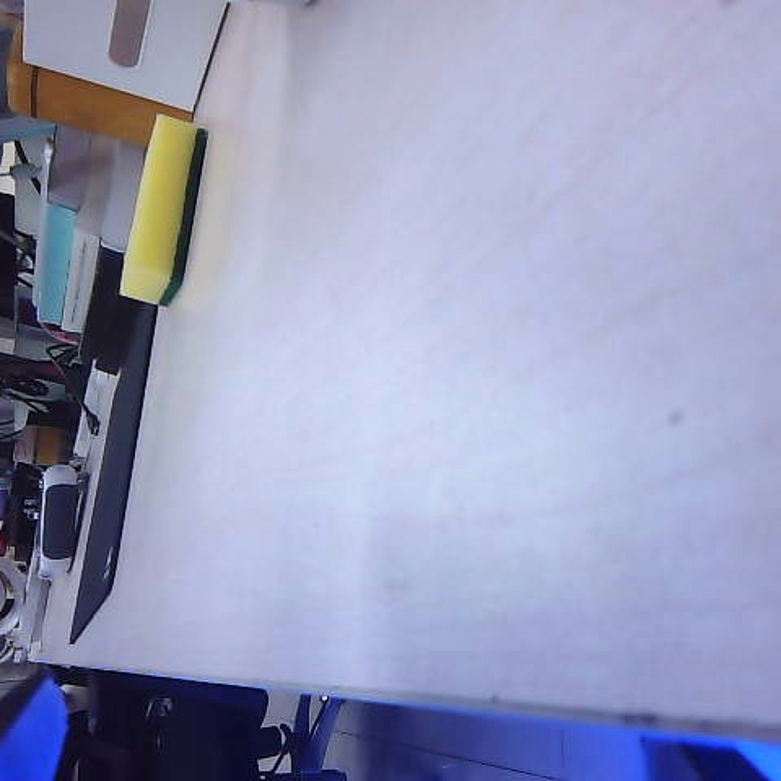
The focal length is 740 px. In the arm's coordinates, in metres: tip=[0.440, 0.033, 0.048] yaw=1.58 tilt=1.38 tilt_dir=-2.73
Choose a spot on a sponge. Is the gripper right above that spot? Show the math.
Sponge: at (163, 220)
Going straight down, the gripper lands at: (408, 684)
Offset right in the image ≈ -0.269 m
Offset up in the image ≈ 0.308 m
Image right, in the arm's axes = (cos(yaw), sin(yaw)) = (cos(1.58), sin(1.58)) = (-0.009, 1.000)
Image up, in the arm's axes = (-sin(yaw), cos(yaw)) = (-1.000, -0.009)
Move = offset right × image right + offset up × image up = -0.269 × (-0.009, 1.000) + 0.308 × (-1.000, -0.009) = (-0.306, -0.272) m
New position = tip + move = (0.440, 0.033) + (-0.306, -0.272) = (0.134, -0.239) m
Length of the move = √((-0.306)² + (-0.272)²) = 0.409 m
Lined up (within 0.02 m)? 0.409 ≥ 0.02, so no
